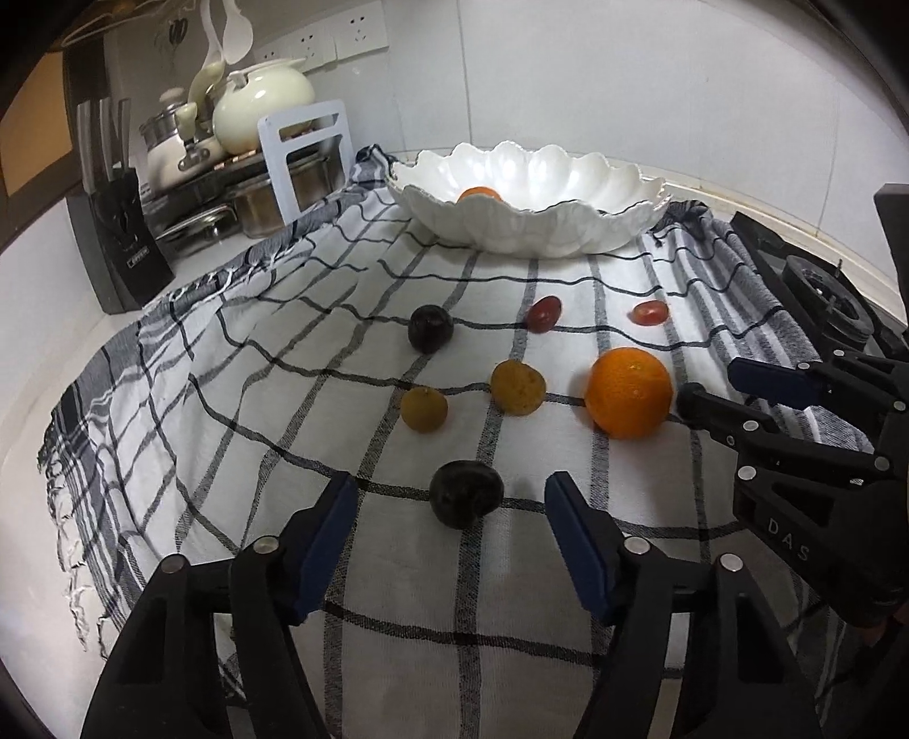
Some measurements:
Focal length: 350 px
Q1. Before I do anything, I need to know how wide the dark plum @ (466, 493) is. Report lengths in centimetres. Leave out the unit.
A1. 2.9

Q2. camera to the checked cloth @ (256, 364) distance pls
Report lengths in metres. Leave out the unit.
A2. 0.219

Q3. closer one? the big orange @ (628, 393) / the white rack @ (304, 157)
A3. big orange

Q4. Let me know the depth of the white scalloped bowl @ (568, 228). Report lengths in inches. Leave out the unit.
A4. 8.6

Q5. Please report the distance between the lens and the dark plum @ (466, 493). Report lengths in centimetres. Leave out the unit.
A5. 12.6

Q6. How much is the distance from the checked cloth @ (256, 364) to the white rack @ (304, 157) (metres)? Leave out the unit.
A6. 0.339

